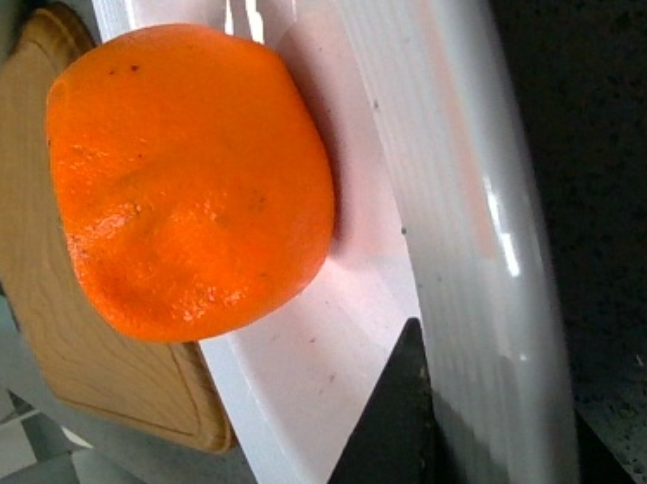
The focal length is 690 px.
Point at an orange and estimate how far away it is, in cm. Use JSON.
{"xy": [191, 203], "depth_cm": 14.1}
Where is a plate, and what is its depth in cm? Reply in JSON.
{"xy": [467, 192], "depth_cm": 6.1}
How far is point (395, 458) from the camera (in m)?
0.072
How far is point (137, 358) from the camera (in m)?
0.363
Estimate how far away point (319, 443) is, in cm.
18.9
